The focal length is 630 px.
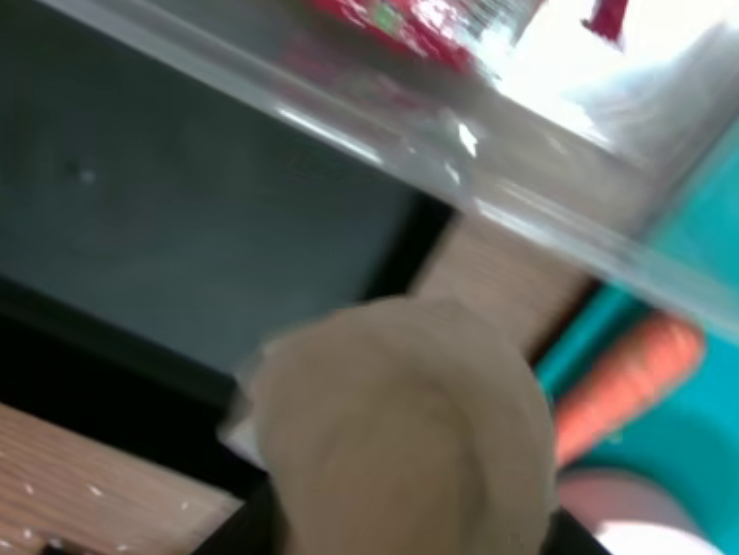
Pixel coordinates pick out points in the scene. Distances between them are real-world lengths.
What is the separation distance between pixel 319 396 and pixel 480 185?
16.5 cm

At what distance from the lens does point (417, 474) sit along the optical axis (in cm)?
8.4

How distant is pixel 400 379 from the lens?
0.297ft

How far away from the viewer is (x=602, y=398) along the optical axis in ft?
0.841

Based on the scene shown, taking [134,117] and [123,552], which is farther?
[123,552]

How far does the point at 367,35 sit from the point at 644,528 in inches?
8.85

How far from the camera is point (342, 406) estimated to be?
90 millimetres

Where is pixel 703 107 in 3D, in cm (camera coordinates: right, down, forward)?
(11.8, -6.0, 21.5)

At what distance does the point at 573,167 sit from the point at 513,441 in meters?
0.170

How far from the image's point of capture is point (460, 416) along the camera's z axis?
0.288 ft

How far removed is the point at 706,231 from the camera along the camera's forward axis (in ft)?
0.793

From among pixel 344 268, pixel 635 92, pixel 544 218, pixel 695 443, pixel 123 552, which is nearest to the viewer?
pixel 635 92

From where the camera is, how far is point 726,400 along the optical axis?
277 millimetres

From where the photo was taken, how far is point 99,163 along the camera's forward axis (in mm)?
258

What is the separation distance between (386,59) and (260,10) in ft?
0.154

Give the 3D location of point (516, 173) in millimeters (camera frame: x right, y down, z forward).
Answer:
(56, -40, 238)

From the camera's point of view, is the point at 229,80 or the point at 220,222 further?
the point at 220,222

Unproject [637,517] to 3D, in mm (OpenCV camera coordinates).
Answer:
(114, 102, 259)

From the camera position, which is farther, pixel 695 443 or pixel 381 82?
pixel 695 443

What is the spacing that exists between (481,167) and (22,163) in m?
0.184

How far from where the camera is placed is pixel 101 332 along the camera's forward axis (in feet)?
0.974

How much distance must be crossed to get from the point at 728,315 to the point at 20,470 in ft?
1.194

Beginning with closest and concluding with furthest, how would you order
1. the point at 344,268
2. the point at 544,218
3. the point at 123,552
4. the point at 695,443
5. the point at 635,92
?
the point at 635,92 < the point at 544,218 < the point at 344,268 < the point at 695,443 < the point at 123,552
